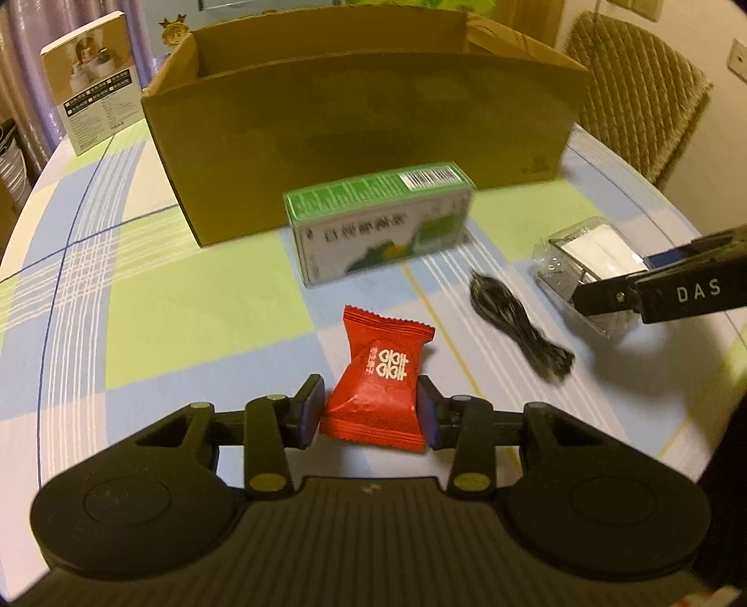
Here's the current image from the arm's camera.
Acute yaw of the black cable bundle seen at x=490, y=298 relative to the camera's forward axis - 35 deg
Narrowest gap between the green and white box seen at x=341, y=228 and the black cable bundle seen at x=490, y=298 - 1 inch
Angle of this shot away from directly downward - 35 deg
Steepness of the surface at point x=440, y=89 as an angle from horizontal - 87 deg
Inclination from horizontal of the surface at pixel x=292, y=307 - 0 deg
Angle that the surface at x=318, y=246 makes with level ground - 88 deg
